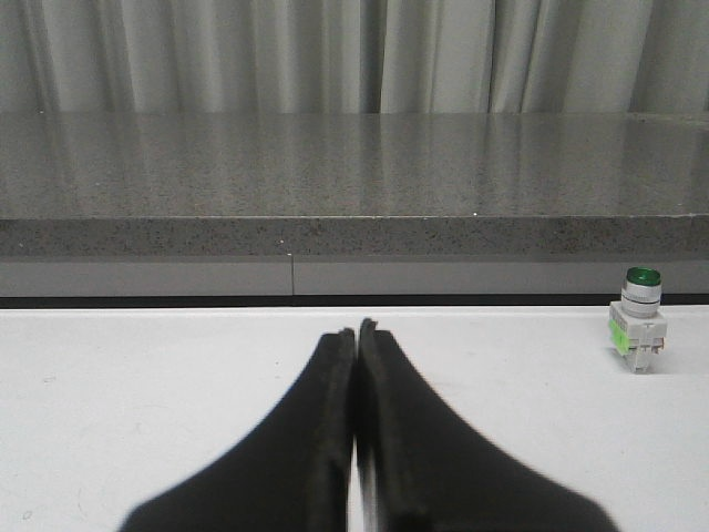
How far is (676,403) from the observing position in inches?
15.95

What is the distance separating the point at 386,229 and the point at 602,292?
22.6 cm

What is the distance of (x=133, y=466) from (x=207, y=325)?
0.570 ft

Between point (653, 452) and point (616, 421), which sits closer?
point (653, 452)

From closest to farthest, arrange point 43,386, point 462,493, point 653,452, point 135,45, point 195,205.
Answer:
point 462,493 < point 653,452 < point 43,386 < point 195,205 < point 135,45

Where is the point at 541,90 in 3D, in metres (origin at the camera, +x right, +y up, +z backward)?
(0.366, 0.298, -1.078)

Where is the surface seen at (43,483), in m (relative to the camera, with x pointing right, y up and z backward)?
(-0.192, -0.149, -0.337)

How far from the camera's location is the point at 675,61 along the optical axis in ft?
3.62

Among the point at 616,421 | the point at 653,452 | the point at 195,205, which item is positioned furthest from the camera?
the point at 195,205

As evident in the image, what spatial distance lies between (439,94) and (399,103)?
0.268ft

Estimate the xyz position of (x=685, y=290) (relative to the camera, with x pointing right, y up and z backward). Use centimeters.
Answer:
(32.6, -4.9, -54.2)

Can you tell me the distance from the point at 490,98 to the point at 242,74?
1.613 feet

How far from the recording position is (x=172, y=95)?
3.578 ft

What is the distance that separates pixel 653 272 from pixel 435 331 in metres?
0.18

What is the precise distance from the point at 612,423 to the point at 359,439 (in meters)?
0.35

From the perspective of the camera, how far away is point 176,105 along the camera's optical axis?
1102mm

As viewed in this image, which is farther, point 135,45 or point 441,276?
point 135,45

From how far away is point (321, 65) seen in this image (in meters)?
1.07

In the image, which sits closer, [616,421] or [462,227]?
[616,421]

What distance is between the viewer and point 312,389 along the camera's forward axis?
9.4cm

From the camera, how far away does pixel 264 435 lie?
0.08 m

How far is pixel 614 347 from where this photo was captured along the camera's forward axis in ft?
1.56

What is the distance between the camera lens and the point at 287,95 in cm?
107.1
